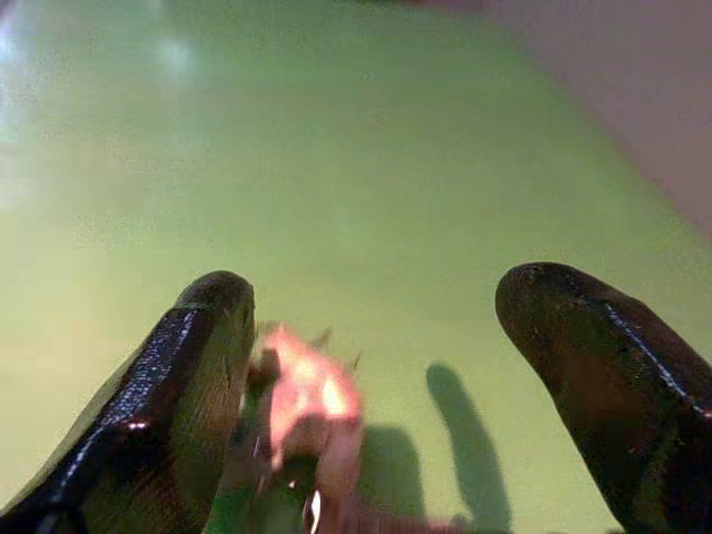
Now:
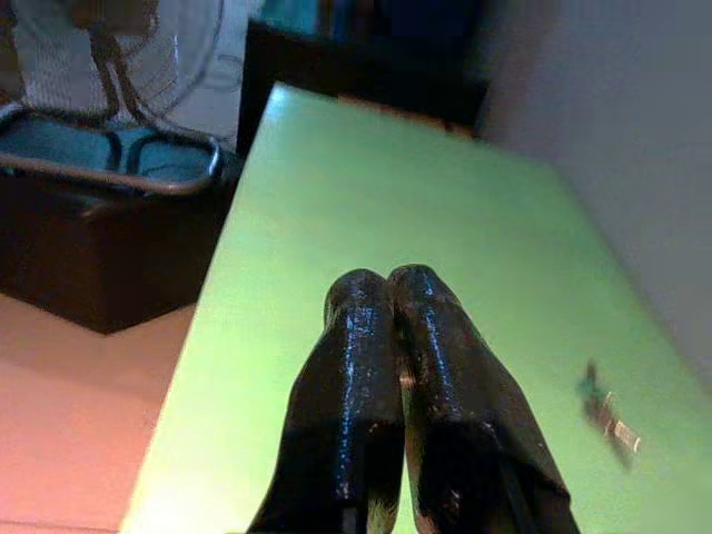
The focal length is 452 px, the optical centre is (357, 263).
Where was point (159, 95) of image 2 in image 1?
out of view
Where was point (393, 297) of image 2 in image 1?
on the gripper
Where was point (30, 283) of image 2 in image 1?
out of view
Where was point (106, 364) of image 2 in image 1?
out of view
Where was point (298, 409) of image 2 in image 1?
on the gripper
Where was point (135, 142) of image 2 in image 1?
out of view
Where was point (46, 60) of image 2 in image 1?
out of view
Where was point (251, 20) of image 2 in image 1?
out of view
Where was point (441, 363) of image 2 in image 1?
on the gripper
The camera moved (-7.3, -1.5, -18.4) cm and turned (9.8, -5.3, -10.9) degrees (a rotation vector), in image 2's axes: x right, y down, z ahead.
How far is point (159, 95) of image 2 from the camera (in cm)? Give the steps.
Match in image 1: out of view, so can't triangulate
Depth ≈ 75.4 cm
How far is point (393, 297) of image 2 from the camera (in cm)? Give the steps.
Match in image 1: it moves with the camera, so can't triangulate
Depth ≈ 8.8 cm
